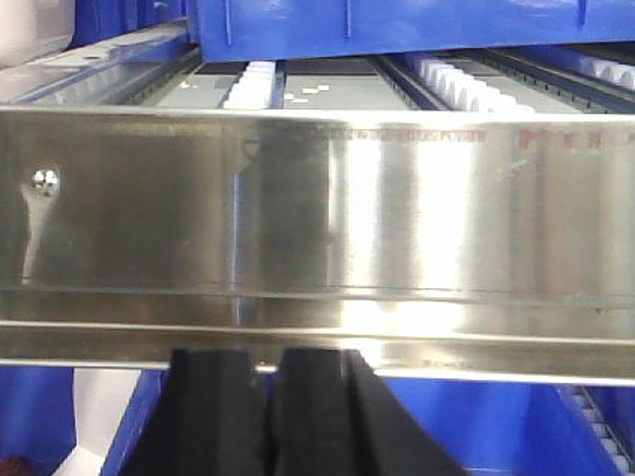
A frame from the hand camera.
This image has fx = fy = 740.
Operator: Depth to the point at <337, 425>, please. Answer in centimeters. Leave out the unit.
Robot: 9.7
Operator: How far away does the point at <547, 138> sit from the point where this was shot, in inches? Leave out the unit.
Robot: 9.5
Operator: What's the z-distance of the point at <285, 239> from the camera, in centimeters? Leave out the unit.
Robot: 25.1
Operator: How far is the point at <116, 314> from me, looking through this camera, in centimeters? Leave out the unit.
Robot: 26.1
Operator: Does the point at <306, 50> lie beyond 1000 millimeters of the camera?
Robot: Nope.
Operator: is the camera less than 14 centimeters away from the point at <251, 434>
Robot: Yep.
